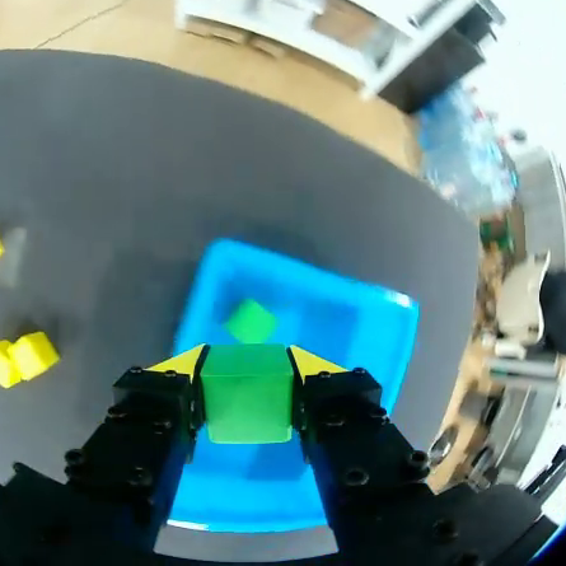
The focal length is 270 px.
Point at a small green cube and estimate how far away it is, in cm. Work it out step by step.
Position in the image: (251, 323)
Endpoints: (234, 310), (268, 337)
Size in the image = sqrt((268 - 234)^2 + (337 - 310)^2) = 43 px
True size: about 3.2 cm
Distance from the camera = focal length * true size / size in the image = 270 * 3.2 / 43 = 20.1 cm
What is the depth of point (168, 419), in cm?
6.7
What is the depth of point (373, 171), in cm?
27.1
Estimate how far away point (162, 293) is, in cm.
20.7
